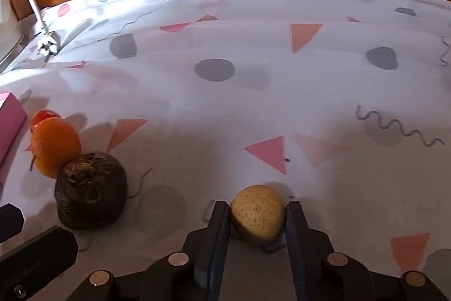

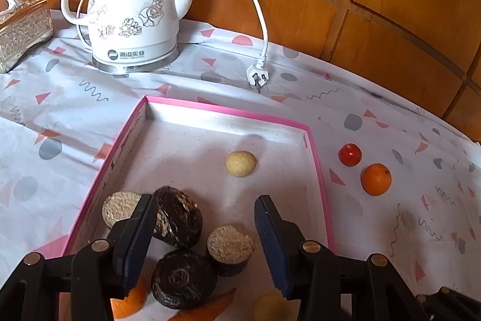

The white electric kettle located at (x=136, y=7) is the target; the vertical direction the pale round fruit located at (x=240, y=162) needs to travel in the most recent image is up.
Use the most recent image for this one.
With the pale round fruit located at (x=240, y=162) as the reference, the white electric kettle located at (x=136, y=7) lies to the left in the picture.
